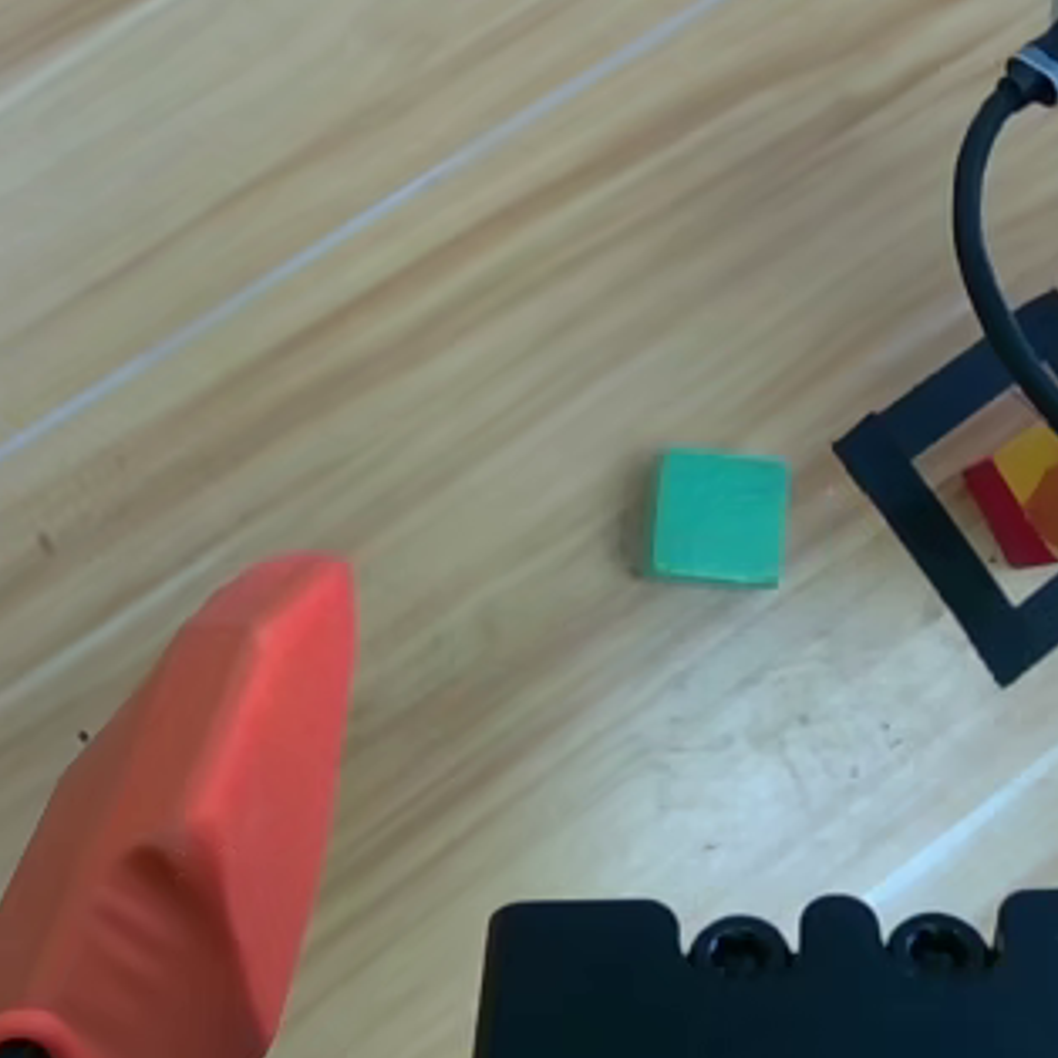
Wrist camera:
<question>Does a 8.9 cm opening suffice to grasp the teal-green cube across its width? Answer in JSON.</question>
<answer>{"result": true}</answer>
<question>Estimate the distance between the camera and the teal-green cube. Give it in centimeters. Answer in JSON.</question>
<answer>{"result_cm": 40.9}</answer>
